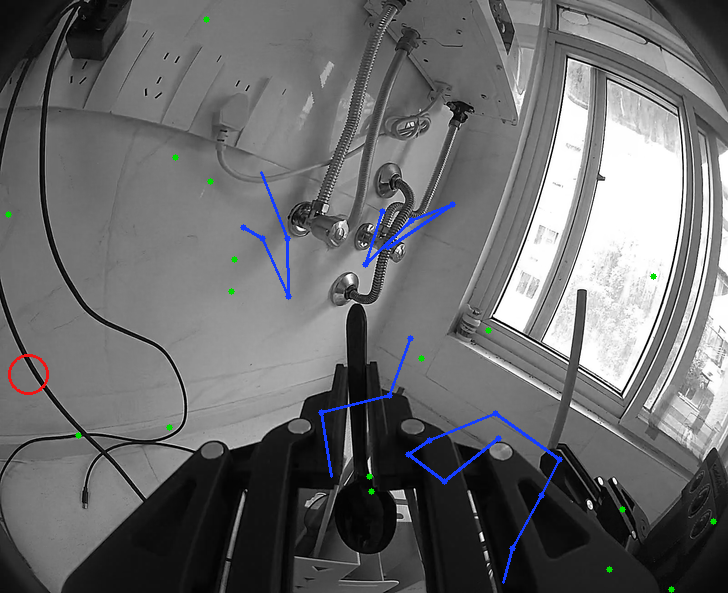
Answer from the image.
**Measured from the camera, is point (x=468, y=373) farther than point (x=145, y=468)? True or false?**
true

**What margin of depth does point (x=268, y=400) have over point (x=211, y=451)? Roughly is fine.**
41 cm

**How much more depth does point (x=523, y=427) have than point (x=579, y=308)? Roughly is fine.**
38 cm

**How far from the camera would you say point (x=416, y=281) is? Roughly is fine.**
66 cm

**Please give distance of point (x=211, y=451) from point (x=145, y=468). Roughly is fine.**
36 cm

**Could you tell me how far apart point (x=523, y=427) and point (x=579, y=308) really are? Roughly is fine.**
52 cm

